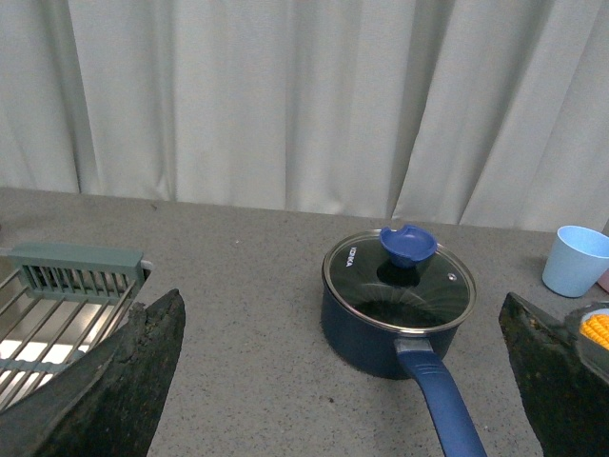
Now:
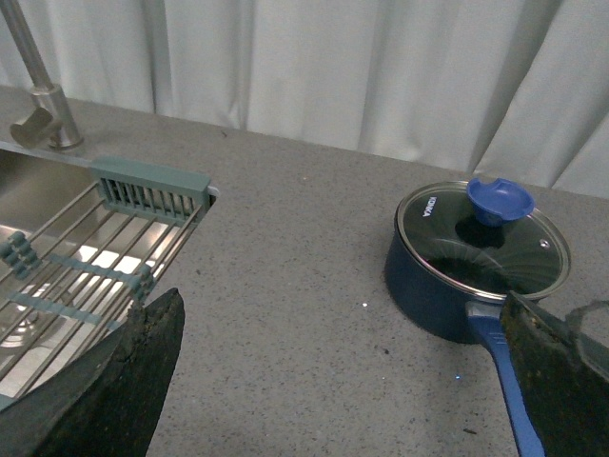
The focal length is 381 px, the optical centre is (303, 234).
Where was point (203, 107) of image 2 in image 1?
[130, 183]
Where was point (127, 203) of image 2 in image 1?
[55, 287]
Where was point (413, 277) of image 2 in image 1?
[345, 324]
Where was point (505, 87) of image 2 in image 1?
[404, 143]
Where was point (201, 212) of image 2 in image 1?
[135, 288]
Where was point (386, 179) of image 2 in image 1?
[314, 233]
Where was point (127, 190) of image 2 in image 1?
[54, 275]
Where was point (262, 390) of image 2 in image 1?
out of view
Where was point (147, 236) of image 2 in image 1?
[78, 320]
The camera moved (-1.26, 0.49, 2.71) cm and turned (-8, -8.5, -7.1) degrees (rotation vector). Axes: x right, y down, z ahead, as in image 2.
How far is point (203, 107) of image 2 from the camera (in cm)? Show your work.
Same point in image 1: (130, 183)
Lens distortion: small
Without the rotation = (130, 183) rotated by (8, 8.5, 7.1) degrees = (201, 114)
Disparity in y = 114 - 107 = 7 px, too small to triangulate
Estimated depth ~ 68.7 cm
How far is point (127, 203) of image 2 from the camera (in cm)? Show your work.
Same point in image 1: (55, 287)
Lens distortion: small
Without the rotation = (55, 287) rotated by (8, 8.5, 7.1) degrees = (129, 206)
Disparity in y = 206 - 203 = 3 px, too small to triangulate
Estimated depth ~ 61.9 cm
